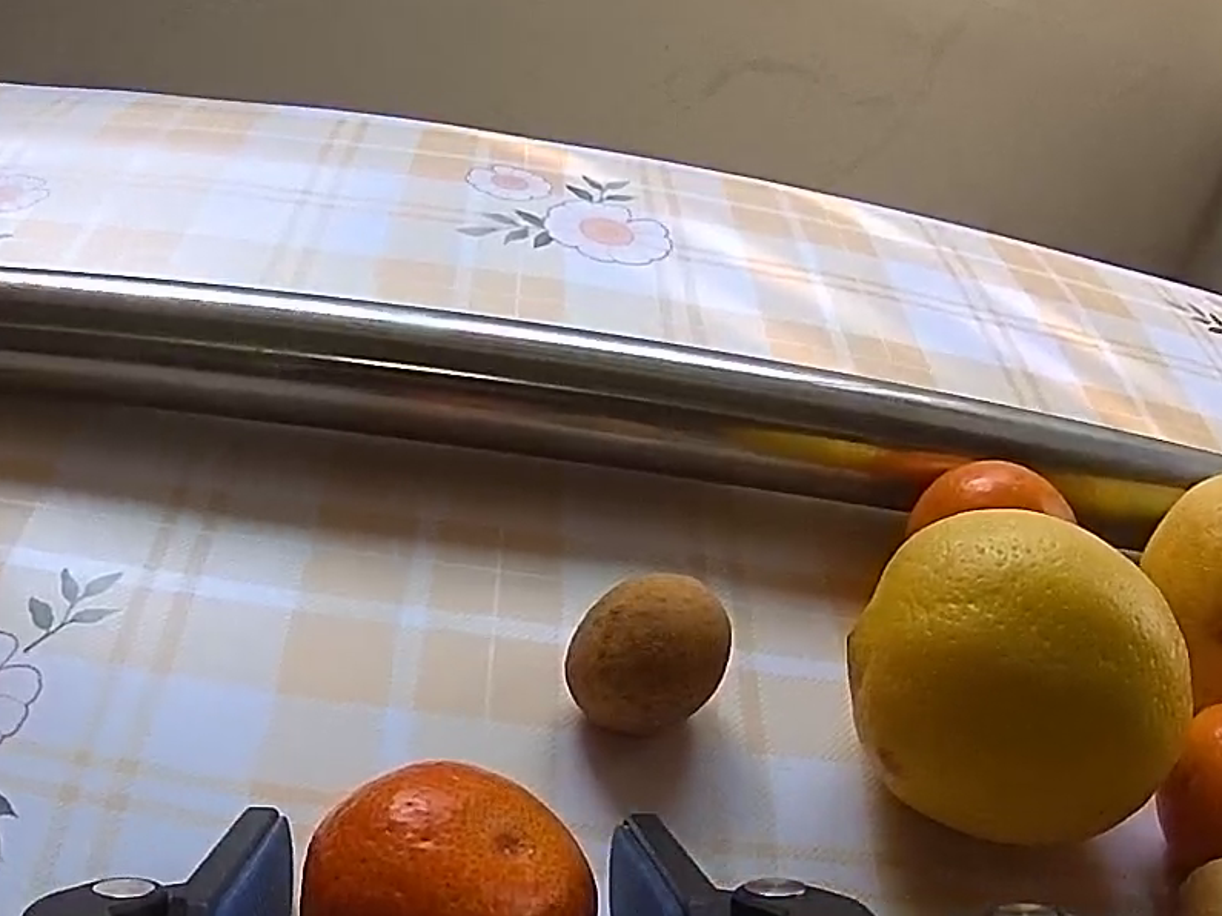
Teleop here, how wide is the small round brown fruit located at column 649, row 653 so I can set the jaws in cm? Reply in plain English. Roughly 3.0 cm.
